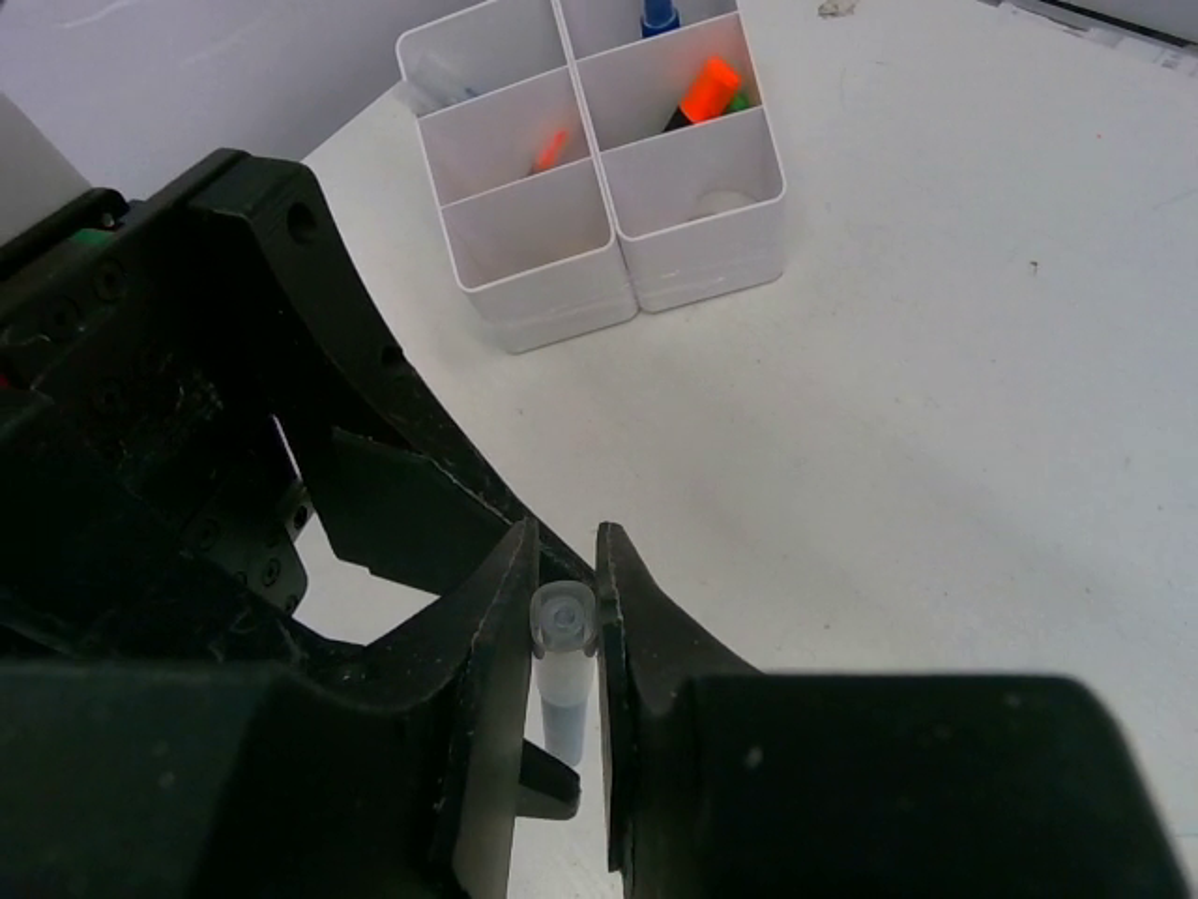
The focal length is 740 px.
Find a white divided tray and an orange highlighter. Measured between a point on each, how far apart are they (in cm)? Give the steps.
White divided tray: at (629, 225), depth ≈ 43.4 cm
Orange highlighter: at (708, 94), depth ≈ 40.7 cm
Difference in the image plane ≈ 7.8 cm
Depth difference = 43.4 − 40.7 = 2.7 cm
Total distance = √(difference in the image plane² + depth difference²) = √(7.8² + 2.7²) = 8.3 cm
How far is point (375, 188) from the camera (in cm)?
57.7
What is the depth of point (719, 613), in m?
0.376
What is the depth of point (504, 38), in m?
0.430
